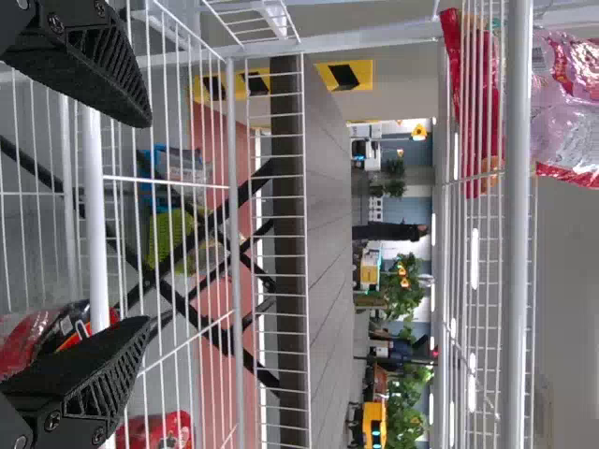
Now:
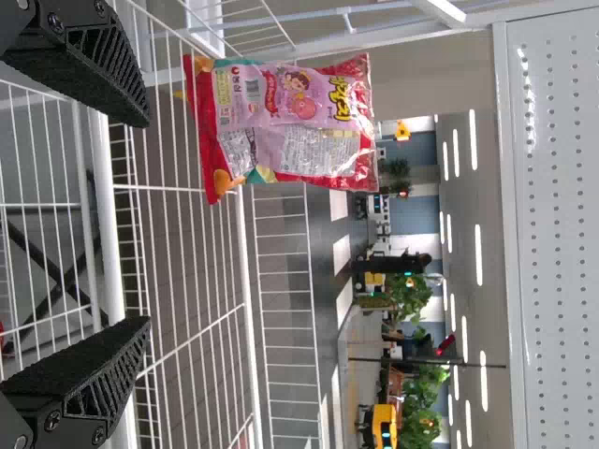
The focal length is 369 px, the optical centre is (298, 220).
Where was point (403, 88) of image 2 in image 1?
[405, 88]
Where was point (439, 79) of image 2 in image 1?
[442, 81]
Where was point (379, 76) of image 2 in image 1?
[382, 75]
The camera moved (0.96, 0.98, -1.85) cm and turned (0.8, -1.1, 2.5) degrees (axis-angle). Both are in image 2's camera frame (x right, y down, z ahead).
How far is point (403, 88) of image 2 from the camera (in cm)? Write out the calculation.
Same point in image 1: (405, 88)
Lens distortion: small
Without the rotation = (405, 88) rotated by (-0.8, 1.1, -2.5) degrees = (406, 88)
Parallax in x = 406 − 403 = 3 px, too small to triangulate
Depth by eye ≈ 154.0 cm
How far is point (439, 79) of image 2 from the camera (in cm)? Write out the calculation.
Same point in image 1: (442, 81)
Lens distortion: small
Without the rotation = (442, 81) rotated by (-0.8, 1.1, -2.5) degrees = (443, 80)
Parallax in x = 443 − 439 = 4 px, too small to triangulate
Depth by eye ≈ 145.2 cm
